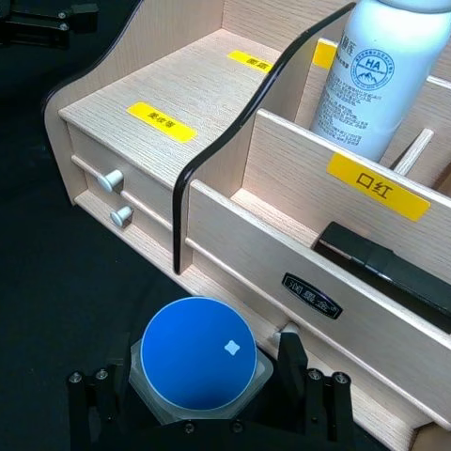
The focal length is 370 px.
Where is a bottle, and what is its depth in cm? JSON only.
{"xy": [394, 39], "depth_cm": 15.4}
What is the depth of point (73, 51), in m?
0.460
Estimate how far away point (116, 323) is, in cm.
23.5
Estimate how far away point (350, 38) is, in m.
0.167
